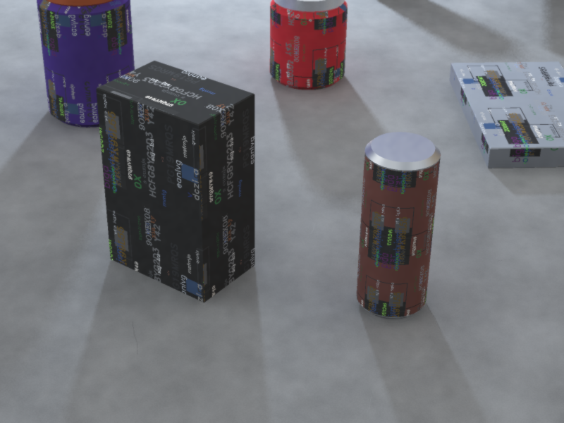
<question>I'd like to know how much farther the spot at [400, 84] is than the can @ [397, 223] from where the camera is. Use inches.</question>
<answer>about 15.8 in</answer>
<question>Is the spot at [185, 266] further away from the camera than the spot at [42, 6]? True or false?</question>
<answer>false</answer>
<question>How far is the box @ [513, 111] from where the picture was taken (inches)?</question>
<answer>about 42.1 in</answer>
